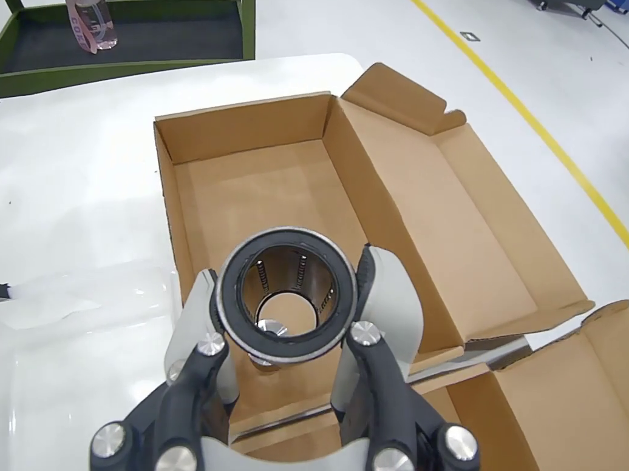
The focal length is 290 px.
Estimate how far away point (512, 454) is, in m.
0.214
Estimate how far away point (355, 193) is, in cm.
34.2
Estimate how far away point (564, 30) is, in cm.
202.1
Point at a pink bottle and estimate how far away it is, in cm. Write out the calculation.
Position in the image: (87, 9)
Endpoints: (68, 10), (105, 0)
Span in pixels = √((105 − 68)² + (10 − 0)²) = 38 px
Actual span ≈ 9.3 cm
Depth = focal length × actual span ÷ span in pixels = 290 × 9.3 ÷ 38 = 71.0 cm
